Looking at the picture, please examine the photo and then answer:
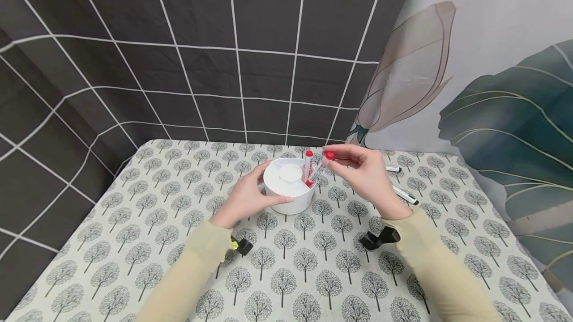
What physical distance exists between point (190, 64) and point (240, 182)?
1.036ft

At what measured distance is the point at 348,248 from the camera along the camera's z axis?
0.459m

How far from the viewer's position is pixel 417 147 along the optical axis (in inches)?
25.50

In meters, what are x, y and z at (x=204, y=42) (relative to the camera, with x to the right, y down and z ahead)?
(-0.163, -0.271, 0.432)

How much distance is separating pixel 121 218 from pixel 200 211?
179 mm

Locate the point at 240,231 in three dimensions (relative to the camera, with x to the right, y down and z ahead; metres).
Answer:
(-0.098, 0.179, 0.480)

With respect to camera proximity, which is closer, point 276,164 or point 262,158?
point 276,164

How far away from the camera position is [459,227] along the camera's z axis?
0.491m

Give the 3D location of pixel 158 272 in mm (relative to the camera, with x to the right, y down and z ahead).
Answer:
(-249, 247, 417)

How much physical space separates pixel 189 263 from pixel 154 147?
0.452 meters

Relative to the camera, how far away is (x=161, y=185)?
21.92 inches

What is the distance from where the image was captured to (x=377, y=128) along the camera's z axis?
591 millimetres

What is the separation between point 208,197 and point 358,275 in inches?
15.40

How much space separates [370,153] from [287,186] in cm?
18.1

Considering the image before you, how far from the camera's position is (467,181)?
583 millimetres

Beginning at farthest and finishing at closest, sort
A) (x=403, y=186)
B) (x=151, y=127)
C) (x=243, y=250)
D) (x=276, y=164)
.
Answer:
(x=151, y=127)
(x=403, y=186)
(x=276, y=164)
(x=243, y=250)

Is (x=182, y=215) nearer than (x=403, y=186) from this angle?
Yes

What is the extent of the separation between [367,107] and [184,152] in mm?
548

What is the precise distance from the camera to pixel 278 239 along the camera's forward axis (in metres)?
0.468

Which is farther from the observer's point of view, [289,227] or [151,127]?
[151,127]

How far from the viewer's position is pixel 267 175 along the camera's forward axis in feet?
1.502

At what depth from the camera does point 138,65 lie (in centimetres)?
47.4

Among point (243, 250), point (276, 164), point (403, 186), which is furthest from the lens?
point (403, 186)
